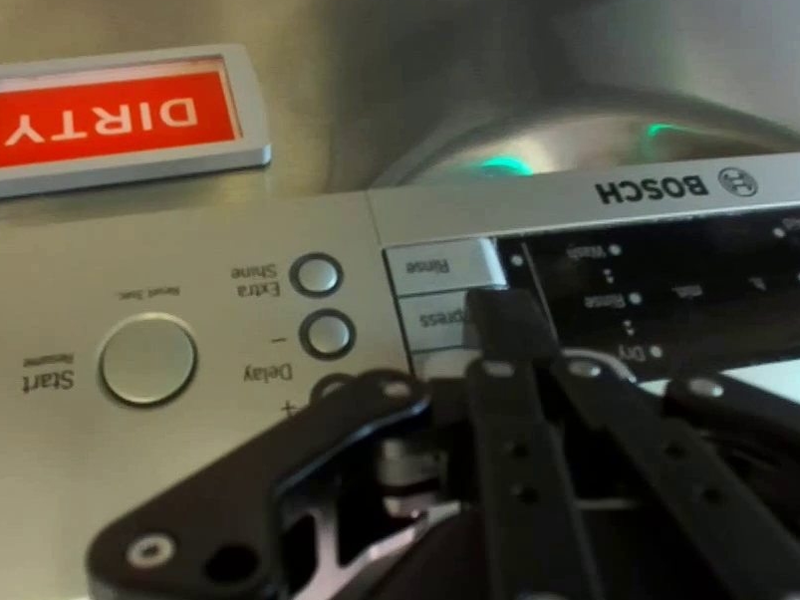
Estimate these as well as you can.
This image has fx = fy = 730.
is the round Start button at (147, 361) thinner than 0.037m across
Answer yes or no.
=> yes
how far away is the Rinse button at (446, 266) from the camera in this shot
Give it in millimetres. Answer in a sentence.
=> The distance from the camera to the Rinse button at (446, 266) is 184mm.
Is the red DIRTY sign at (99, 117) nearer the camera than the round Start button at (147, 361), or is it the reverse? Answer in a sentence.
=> Between the red DIRTY sign at (99, 117) and the round Start button at (147, 361), the one that comes first in depth is the round Start button.
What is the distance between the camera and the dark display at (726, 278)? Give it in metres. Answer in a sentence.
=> The dark display at (726, 278) lies at roughly 0.195m from the camera.
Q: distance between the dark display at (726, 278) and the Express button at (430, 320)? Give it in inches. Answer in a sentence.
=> The 3D distance between the dark display at (726, 278) and the Express button at (430, 320) comes to 3.3in.
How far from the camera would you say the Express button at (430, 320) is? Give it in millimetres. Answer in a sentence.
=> The camera is separated from the Express button at (430, 320) by 175mm.
